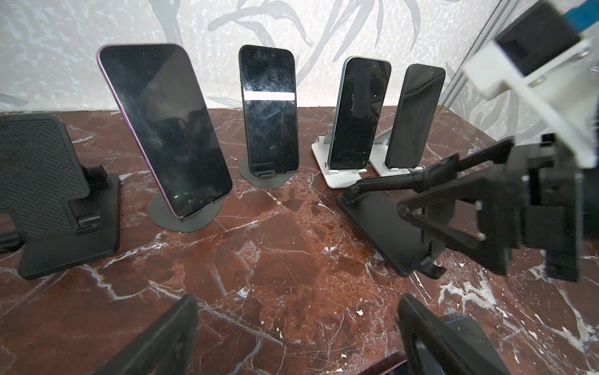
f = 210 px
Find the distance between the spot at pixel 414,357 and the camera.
Approximately 82 millimeters

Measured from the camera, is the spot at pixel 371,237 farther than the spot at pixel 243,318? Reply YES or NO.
YES

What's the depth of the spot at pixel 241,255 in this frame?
Approximately 240 millimeters

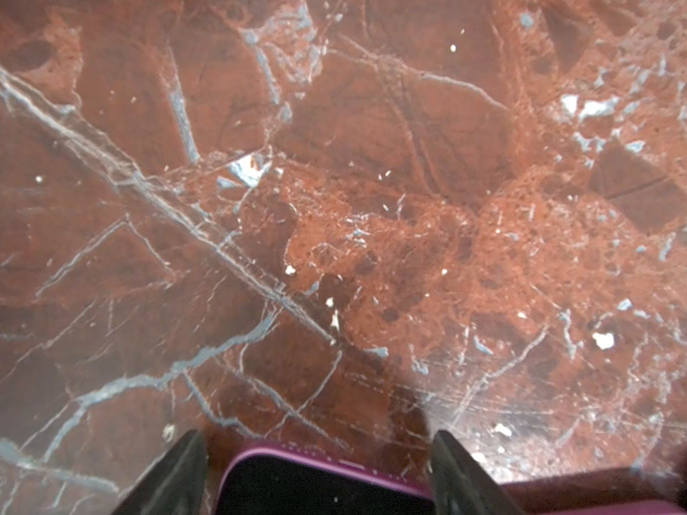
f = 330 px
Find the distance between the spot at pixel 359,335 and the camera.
Approximately 102 millimeters

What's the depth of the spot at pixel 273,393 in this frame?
Approximately 98 millimeters

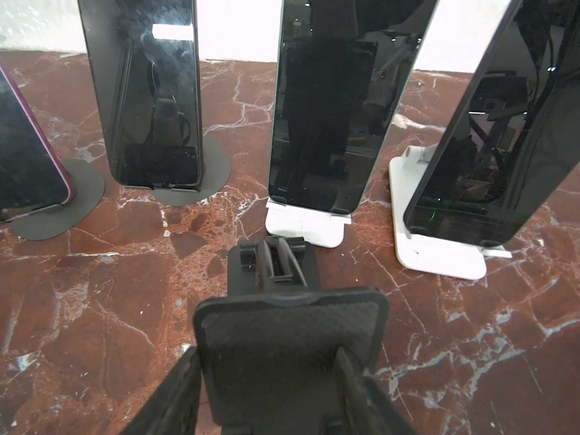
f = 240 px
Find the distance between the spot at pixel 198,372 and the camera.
Approximately 87 millimeters

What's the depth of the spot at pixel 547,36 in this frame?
Approximately 125 millimeters

